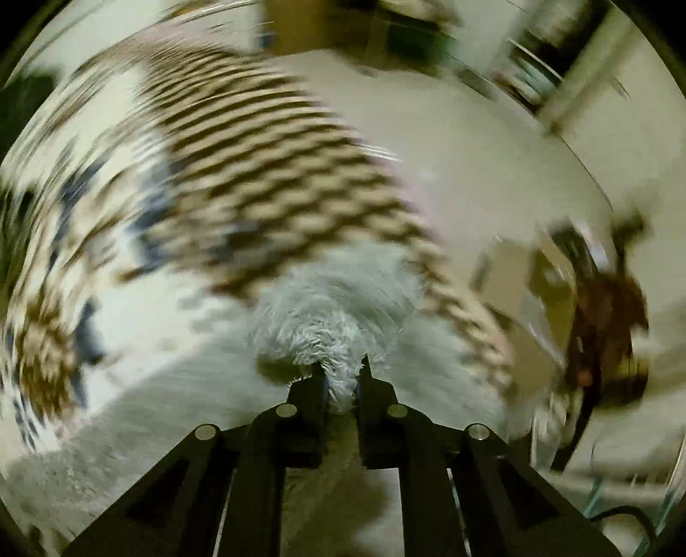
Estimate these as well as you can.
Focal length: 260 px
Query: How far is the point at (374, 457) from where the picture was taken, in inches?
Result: That's 2.4 inches.
